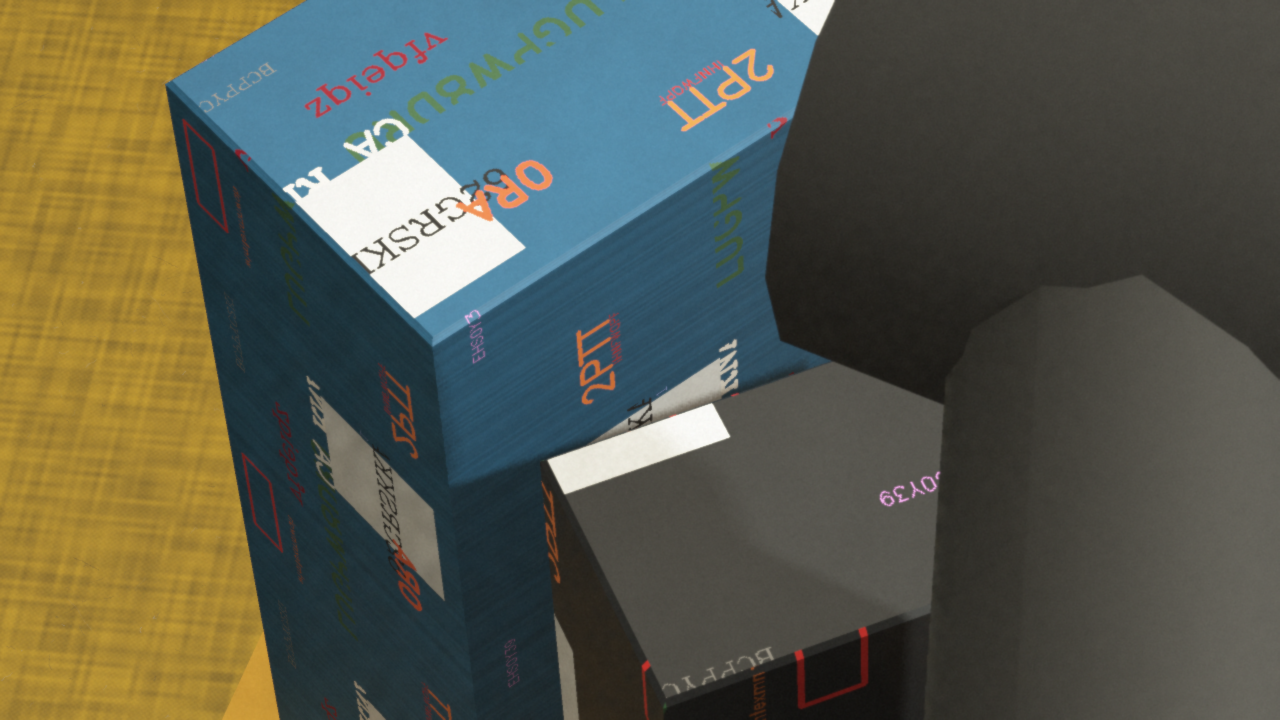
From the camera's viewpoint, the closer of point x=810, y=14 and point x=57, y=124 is point x=810, y=14.
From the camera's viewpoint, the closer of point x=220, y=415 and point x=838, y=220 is point x=838, y=220.
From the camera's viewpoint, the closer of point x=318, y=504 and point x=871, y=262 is point x=871, y=262.
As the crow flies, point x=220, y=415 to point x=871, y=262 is 137.1 cm.
